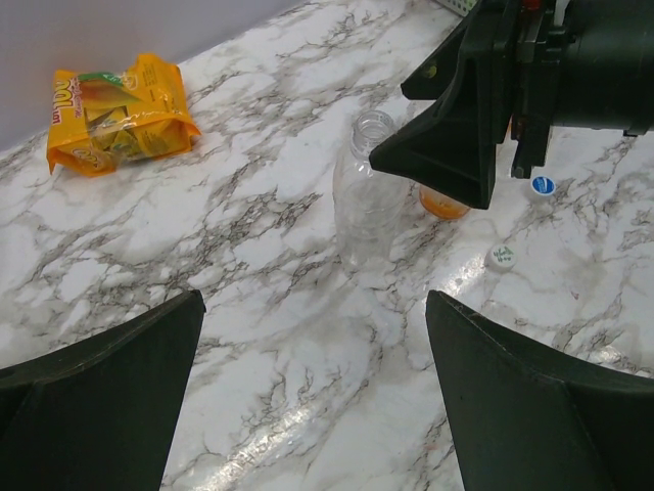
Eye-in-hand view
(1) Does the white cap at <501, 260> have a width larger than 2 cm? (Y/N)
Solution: Y.
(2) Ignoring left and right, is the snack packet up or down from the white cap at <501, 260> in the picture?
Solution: Up.
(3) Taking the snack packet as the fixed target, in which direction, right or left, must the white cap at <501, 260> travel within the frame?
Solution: Left.
